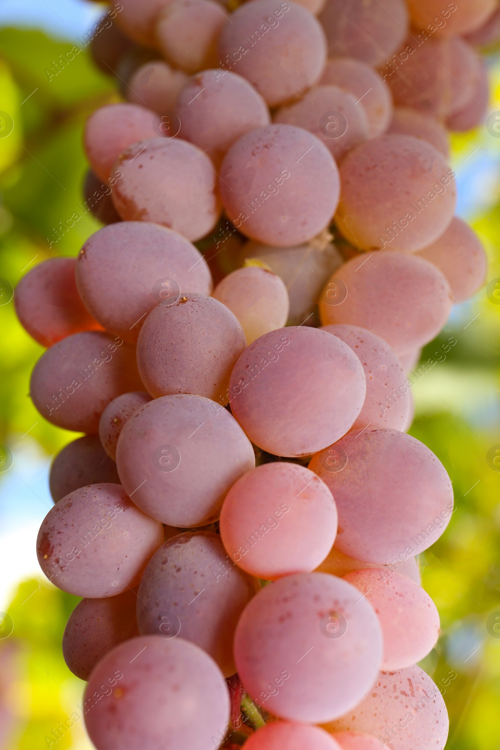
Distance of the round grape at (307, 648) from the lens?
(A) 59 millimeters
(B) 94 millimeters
(B)
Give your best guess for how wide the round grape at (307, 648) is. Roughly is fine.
19 millimeters
